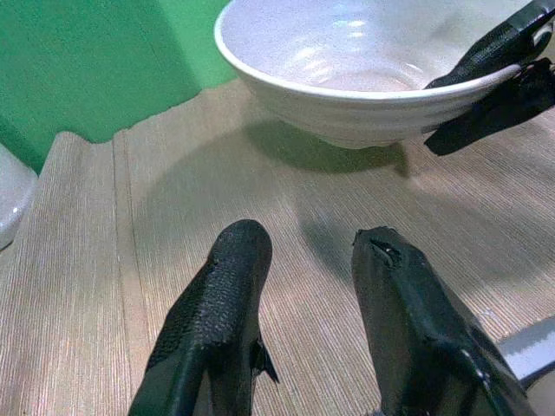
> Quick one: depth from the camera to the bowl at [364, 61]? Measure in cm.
roughly 25.9cm
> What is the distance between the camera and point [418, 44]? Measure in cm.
roughly 24.0cm
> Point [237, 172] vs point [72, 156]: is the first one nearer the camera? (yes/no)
yes
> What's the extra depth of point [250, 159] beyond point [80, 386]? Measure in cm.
roughly 8.4cm
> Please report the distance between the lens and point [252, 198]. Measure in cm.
roughly 24.2cm
